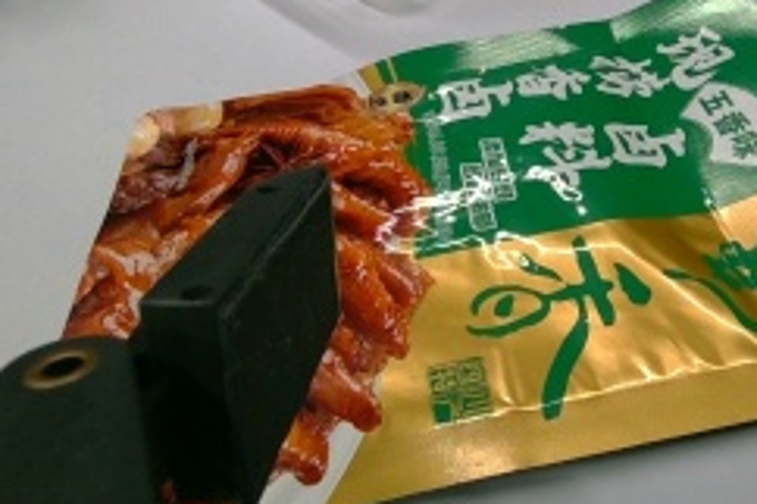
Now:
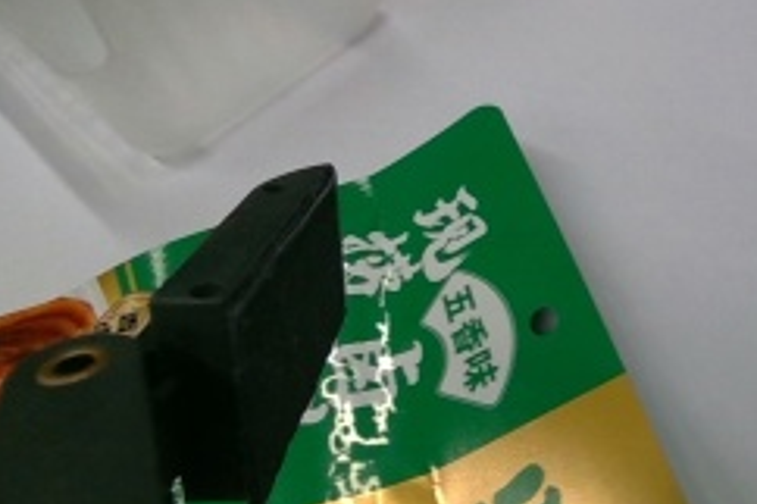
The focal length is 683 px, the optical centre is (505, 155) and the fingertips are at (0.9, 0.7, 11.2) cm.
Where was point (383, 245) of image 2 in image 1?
[629, 66]
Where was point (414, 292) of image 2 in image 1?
[667, 97]
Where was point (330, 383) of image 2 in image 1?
[607, 145]
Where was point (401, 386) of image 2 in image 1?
[670, 157]
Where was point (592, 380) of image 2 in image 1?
out of view
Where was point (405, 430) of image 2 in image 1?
[683, 182]
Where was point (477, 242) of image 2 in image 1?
[725, 63]
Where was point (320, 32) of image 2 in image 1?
out of view
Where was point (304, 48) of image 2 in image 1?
out of view
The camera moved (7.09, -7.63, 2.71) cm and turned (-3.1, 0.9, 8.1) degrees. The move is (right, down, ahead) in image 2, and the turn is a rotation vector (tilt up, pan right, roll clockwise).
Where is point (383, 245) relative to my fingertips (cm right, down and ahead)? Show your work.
Match in image 1: (629, 66)
Lens distortion: small
With the camera's turn undone = (629, 66) rotated by (3.1, -0.9, -8.1) degrees = (603, 13)
Disparity in y = 13 - 245 = -232 px
Pixels from centre = 13 - 155 = -142 px
Depth = (focal length · move down - pixels from centre · move ahead) / disparity = (683 · (-7.63) - (-142) · 2.71) / (-232) = (-5211.29 - (-384.82)) / (-232) = -4826.47 / (-232) = 20.8 cm
Right of the camera = (x - centre x) · depth / focal length = (383 - 505) · 20.8 / 683 = -3.7 cm
Down from the camera = (y - centre y) · depth / focal length = (245 - 155) · 20.8 / 683 = 2.7 cm
Offset = (right, down, depth) - fingertips = (-3.7, 2.7, 20.8) - (0.9, 0.7, 11.2) = (-4.6, 2.0, 9.6) cm
Between the fingers? no
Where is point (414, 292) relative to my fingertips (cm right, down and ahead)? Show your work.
Match in image 1: (667, 97)
Lens distortion: small
With the camera's turn undone = (667, 97) rotated by (3.1, -0.9, -8.1) degrees = (644, 38)
Disparity in y = 38 - 292 = -254 px
Pixels from centre = 38 - 155 = -117 px
Depth = (focal length · move down - pixels from centre · move ahead) / disparity = (683 · (-7.63) - (-117) · 2.71) / (-254) = (-5211.29 - (-317.07)) / (-254) = -4894.22 / (-254) = 19.3 cm
Right of the camera = (x - centre x) · depth / focal length = (414 - 505) · 19.3 / 683 = -2.6 cm
Down from the camera = (y - centre y) · depth / focal length = (292 - 155) · 19.3 / 683 = 3.9 cm
Offset = (right, down, depth) - fingertips = (-2.6, 3.9, 19.3) - (0.9, 0.7, 11.2) = (-3.5, 3.2, 8.1) cm
Between the fingers? no
